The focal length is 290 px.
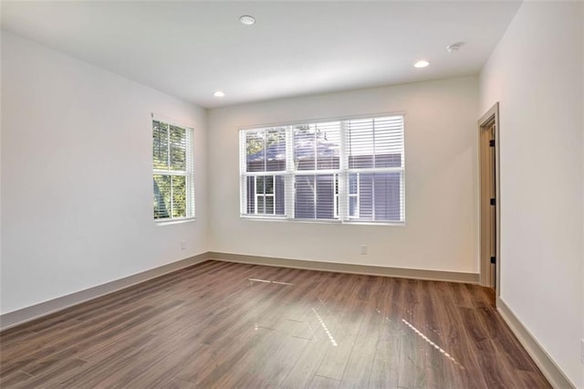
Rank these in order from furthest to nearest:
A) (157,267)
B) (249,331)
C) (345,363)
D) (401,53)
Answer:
(157,267) → (401,53) → (249,331) → (345,363)

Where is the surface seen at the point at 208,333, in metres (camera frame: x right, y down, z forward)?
(-0.73, 1.22, 2.57)

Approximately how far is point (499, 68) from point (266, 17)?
2359 millimetres

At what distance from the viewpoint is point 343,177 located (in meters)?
4.53

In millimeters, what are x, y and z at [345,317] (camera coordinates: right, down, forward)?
(524, 1205, 2893)

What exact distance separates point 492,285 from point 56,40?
5589 mm

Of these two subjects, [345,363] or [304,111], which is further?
[304,111]

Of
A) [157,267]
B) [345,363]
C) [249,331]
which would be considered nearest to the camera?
[345,363]

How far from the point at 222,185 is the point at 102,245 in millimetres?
2174

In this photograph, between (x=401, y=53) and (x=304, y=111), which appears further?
(x=304, y=111)

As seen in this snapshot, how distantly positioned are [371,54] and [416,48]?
45 cm

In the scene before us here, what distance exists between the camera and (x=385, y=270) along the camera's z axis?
169 inches

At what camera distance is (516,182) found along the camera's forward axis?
2.53 m

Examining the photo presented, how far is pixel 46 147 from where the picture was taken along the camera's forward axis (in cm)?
303

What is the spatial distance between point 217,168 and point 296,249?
205 cm

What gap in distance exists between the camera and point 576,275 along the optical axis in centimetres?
165

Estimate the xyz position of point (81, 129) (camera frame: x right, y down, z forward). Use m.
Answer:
(-2.40, -0.75, 3.37)

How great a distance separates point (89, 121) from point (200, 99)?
1.76 metres

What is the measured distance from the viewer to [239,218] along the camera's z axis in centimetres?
521

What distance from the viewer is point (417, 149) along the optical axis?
4.12 meters

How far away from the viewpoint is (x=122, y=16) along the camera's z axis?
250 centimetres

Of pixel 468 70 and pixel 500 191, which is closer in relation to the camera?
pixel 500 191

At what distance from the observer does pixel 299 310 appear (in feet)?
10.1
